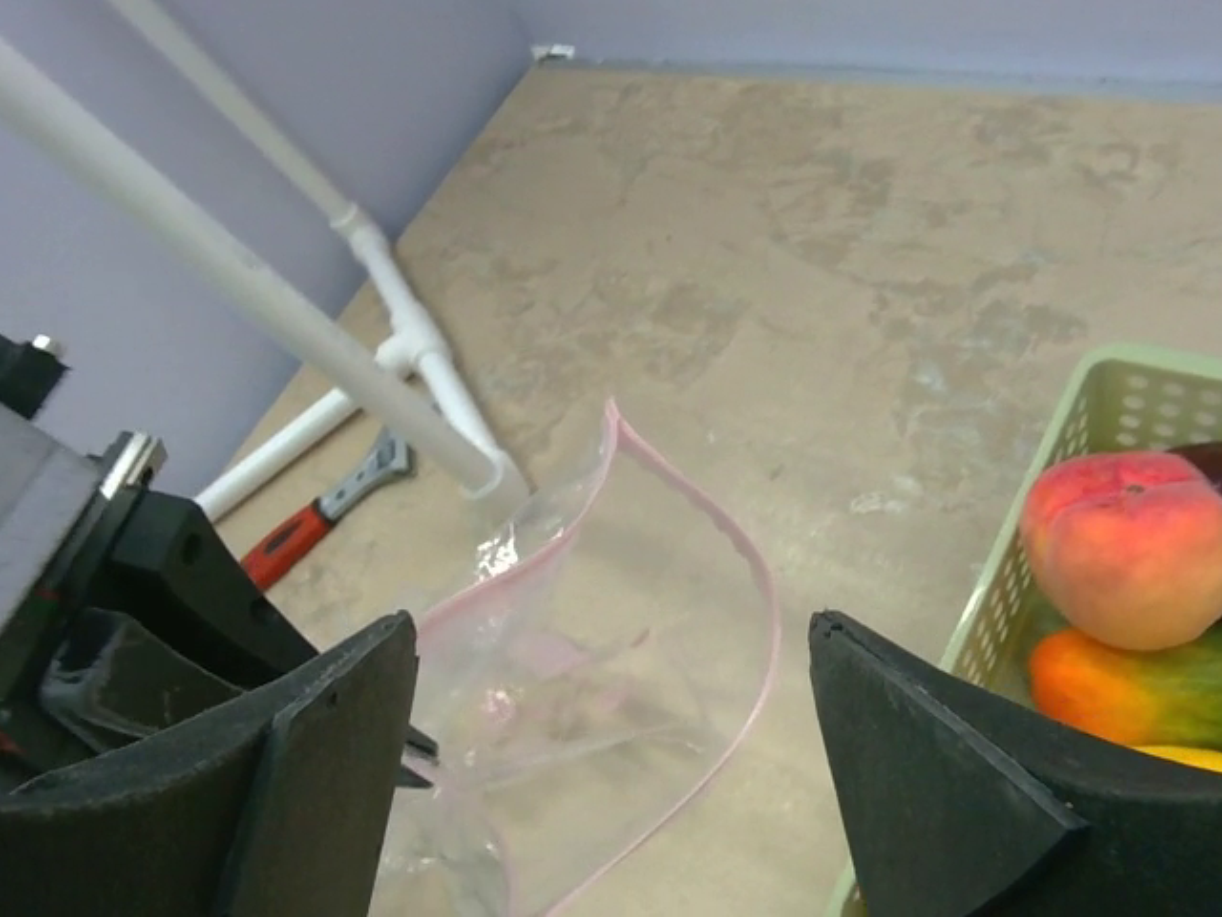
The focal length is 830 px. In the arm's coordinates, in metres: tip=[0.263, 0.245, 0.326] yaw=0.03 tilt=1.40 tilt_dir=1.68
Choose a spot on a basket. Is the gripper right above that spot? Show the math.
Basket: at (1150, 396)
Where the gripper would land: (884, 855)
Gap right in the picture ≈ 0.159 m
Gap up in the picture ≈ 0.176 m
Picture right, in the arm's axes = (cos(yaw), sin(yaw)) = (cos(0.03), sin(0.03)) = (1.000, 0.030)
Picture up, in the arm's axes = (-sin(yaw), cos(yaw)) = (-0.030, 1.000)
Move = gap right · picture right + gap up · picture up = 0.159 · (1.000, 0.030) + 0.176 · (-0.030, 1.000) = (0.154, 0.181) m
New position = tip + move = (0.263, 0.245) + (0.154, 0.181) = (0.417, 0.426) m
Distance to move = √(0.154² + 0.181²) = 0.238 m
Lined up (within 0.02 m)? 0.238 ≥ 0.02, so no
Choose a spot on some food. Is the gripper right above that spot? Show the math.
Food: at (1127, 524)
Where the gripper would land: (884, 855)
Gap right in the picture ≈ 0.121 m
Gap up in the picture ≈ 0.089 m
Picture right, in the arm's axes = (cos(yaw), sin(yaw)) = (cos(0.03), sin(0.03)) = (1.000, 0.030)
Picture up, in the arm's axes = (-sin(yaw), cos(yaw)) = (-0.030, 1.000)
Move = gap right · picture right + gap up · picture up = 0.121 · (1.000, 0.030) + 0.089 · (-0.030, 1.000) = (0.118, 0.093) m
New position = tip + move = (0.263, 0.245) + (0.118, 0.093) = (0.381, 0.338) m
Distance to move = √(0.118² + 0.093²) = 0.150 m
Lined up (within 0.02 m)? 0.150 ≥ 0.02, so no
